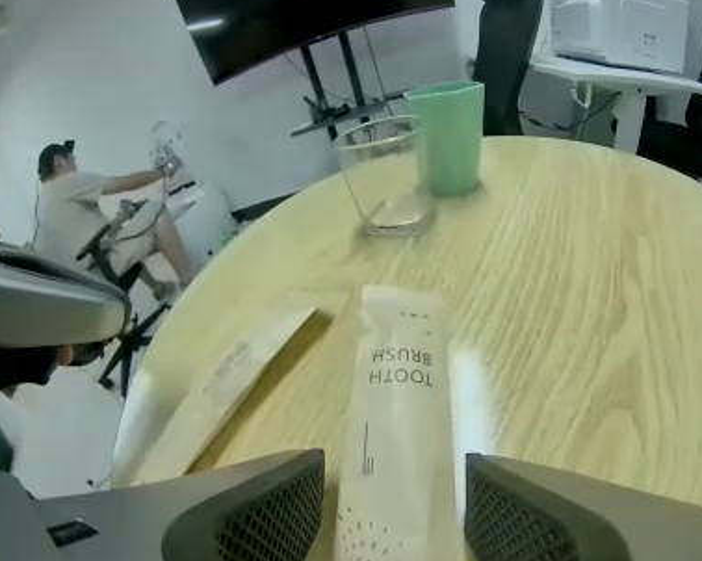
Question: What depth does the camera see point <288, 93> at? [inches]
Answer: Looks like 93.5 in.

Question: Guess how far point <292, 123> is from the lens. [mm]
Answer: 2560 mm.

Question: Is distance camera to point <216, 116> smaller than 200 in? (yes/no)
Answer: yes

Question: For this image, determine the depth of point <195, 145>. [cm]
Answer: I'd estimate 276.3 cm.

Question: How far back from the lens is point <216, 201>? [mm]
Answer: It's 3018 mm away.

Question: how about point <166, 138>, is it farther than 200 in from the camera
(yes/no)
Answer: no

